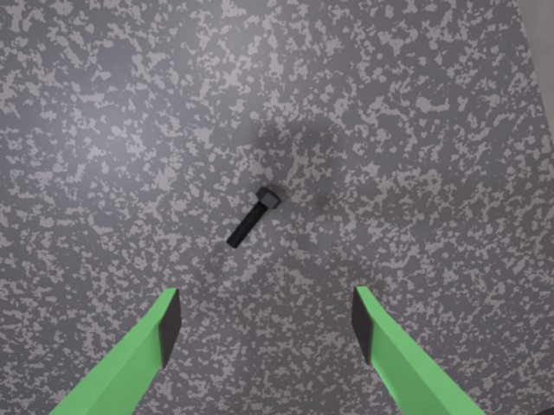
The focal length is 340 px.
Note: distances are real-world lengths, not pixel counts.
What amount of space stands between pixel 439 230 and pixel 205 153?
0.182 metres

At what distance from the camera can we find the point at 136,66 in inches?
8.26

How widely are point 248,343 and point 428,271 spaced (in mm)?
156

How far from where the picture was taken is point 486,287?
27.5 centimetres

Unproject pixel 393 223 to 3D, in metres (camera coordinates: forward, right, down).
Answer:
(0.253, 0.087, 0.012)

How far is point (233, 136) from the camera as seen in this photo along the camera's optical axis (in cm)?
22.6

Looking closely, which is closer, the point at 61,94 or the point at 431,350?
the point at 61,94

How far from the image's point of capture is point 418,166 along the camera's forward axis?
0.240 metres

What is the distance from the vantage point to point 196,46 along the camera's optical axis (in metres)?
0.208

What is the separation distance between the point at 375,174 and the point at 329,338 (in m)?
0.142

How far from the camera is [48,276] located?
0.822 feet

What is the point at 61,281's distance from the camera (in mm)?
252

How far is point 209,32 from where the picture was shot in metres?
0.206

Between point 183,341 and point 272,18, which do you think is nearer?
point 272,18

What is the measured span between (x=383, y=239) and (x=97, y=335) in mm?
237

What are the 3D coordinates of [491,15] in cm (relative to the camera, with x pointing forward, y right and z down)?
(21.2, 13.4, -12.1)

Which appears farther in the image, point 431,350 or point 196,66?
point 431,350
